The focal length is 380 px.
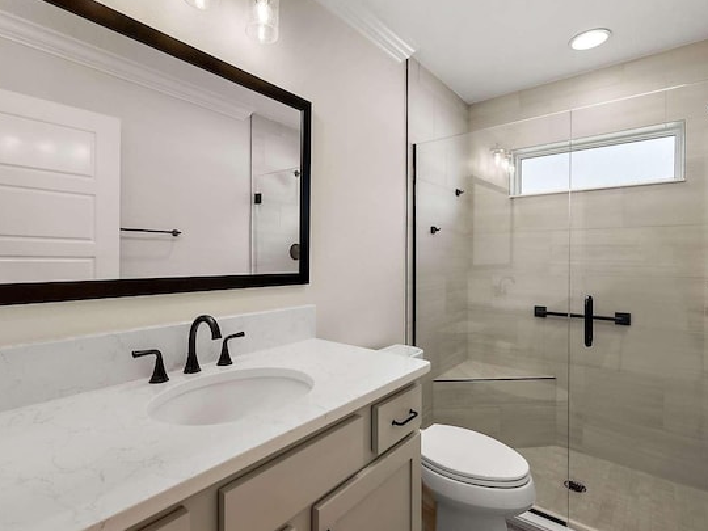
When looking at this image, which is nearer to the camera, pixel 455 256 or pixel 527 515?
pixel 527 515

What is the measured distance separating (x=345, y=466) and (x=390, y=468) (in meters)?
0.21

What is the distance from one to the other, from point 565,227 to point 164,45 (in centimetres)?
211

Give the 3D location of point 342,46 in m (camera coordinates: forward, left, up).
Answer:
(1.75, 0.05, 1.02)

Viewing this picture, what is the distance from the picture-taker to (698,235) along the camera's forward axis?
1873 millimetres

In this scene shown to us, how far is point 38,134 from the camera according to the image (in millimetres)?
866

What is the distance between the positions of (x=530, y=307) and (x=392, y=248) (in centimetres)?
93

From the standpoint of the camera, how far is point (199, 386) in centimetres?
105

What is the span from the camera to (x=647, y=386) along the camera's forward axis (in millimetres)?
2028

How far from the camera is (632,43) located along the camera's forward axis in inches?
81.8

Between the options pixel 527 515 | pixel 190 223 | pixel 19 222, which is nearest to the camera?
pixel 19 222

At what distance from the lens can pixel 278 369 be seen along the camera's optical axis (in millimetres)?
1148

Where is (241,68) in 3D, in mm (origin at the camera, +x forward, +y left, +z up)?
(1318, 397, 694)

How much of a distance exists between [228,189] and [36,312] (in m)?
0.63

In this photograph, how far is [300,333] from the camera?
1490 millimetres

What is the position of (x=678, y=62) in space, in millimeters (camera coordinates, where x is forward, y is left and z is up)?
(2118, -1799, 1128)

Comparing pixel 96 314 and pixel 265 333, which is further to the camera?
pixel 265 333

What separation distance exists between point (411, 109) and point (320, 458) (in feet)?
6.57

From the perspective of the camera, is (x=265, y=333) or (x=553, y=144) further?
(x=553, y=144)

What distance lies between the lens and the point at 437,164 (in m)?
2.33

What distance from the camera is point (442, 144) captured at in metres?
2.34

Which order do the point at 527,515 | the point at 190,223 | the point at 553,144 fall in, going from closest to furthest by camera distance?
1. the point at 190,223
2. the point at 527,515
3. the point at 553,144

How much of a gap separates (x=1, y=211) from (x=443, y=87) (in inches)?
97.3
